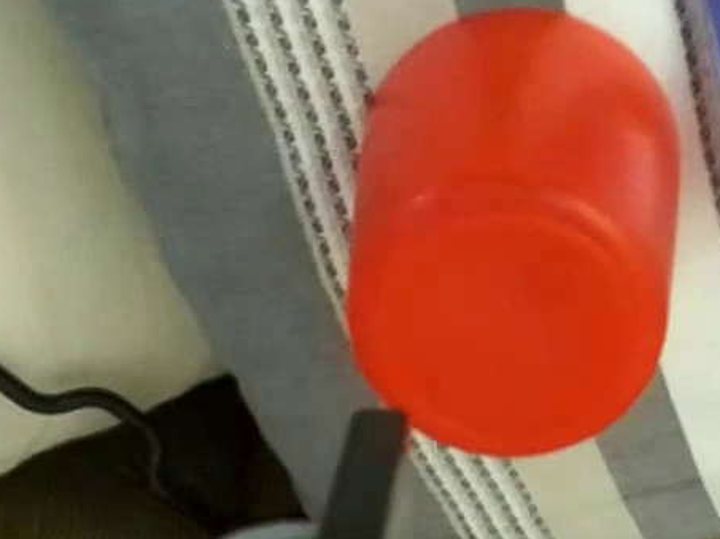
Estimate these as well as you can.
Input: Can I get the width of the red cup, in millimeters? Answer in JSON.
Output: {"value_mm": 57}
